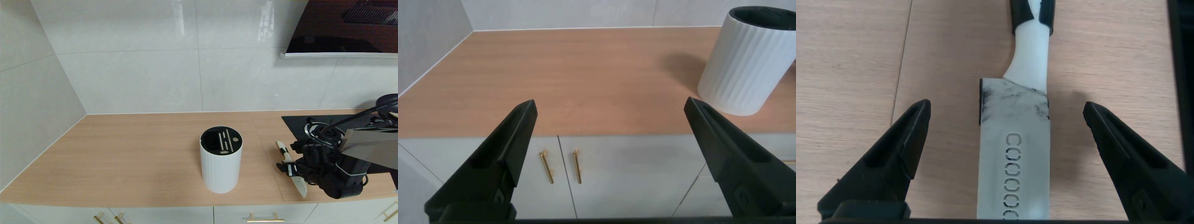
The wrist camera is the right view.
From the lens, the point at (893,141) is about 3.5 inches away.
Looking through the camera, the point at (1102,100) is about 6.2 inches away.
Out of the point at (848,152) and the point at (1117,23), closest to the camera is the point at (848,152).
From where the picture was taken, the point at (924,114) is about 4.5 inches away.
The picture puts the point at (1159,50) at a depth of 6.5 inches.
